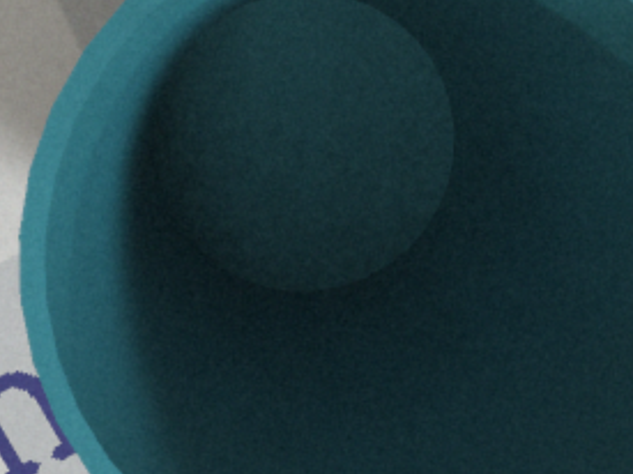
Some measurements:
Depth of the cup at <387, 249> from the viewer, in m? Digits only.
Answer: 0.304
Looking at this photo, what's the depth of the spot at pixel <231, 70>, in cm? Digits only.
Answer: 29.4
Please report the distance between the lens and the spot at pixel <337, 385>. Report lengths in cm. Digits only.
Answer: 26.0
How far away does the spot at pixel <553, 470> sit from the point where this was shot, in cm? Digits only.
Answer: 21.3
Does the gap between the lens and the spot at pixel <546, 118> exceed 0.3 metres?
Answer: no
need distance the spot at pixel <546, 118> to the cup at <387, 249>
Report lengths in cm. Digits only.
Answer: 6.3
